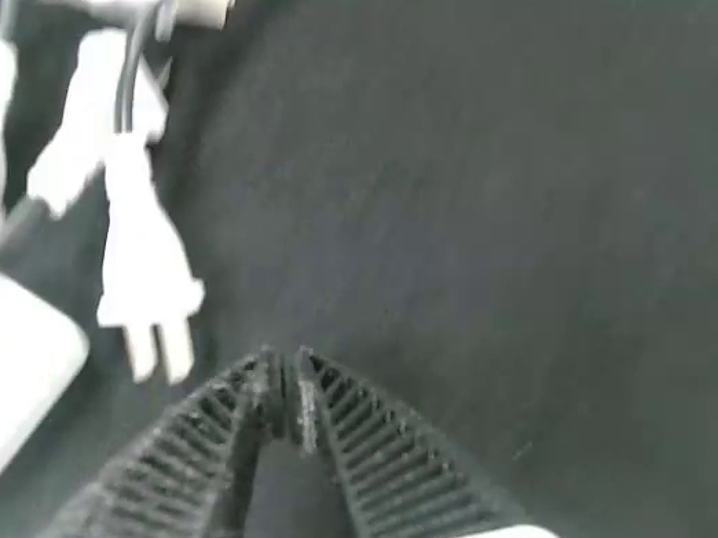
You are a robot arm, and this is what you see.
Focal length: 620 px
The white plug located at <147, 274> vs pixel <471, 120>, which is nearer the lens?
The white plug located at <147, 274>
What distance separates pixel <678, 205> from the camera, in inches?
8 inches
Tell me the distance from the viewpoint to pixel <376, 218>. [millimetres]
175 millimetres
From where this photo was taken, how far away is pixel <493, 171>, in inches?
7 inches
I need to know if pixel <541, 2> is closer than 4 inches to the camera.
No
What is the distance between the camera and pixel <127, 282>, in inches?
5 inches
